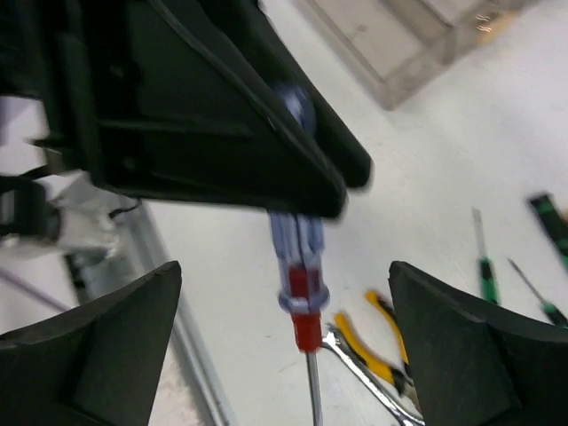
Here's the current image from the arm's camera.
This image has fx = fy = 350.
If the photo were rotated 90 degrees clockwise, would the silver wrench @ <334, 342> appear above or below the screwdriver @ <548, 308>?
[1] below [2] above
2
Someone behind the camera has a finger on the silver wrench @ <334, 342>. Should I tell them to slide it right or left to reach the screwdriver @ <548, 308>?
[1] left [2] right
2
